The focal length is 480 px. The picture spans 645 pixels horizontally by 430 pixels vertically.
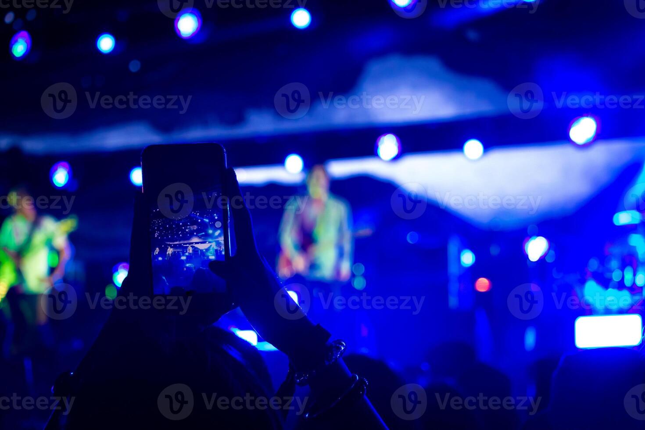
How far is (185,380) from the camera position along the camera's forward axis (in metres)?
0.63

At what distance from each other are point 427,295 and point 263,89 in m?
3.00

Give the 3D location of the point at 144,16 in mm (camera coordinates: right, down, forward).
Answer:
(-1676, -1870, 4555)

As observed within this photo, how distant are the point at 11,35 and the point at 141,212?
4875 millimetres

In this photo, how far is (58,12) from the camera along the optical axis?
169 inches

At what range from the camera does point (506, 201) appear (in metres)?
5.79

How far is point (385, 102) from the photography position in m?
5.32

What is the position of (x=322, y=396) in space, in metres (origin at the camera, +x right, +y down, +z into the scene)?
(0.00, 0.23, 0.61)

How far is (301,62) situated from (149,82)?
5.73ft

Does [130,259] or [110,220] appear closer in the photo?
[130,259]

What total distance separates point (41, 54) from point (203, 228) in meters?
4.56

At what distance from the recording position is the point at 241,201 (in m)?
0.70

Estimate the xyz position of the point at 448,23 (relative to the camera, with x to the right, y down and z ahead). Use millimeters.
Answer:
(1248, -1900, 4785)

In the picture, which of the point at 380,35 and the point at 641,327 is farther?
the point at 380,35

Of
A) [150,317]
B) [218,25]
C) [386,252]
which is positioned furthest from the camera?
[386,252]

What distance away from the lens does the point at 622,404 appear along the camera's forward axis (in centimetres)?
144

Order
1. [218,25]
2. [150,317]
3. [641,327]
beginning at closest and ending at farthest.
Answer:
[150,317] → [641,327] → [218,25]

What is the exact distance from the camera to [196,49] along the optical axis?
5.32m

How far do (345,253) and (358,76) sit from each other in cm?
203

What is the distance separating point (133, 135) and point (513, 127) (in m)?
4.35

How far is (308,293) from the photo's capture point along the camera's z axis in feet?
17.7

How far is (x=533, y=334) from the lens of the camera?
5234 millimetres

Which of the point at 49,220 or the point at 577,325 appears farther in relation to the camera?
the point at 49,220
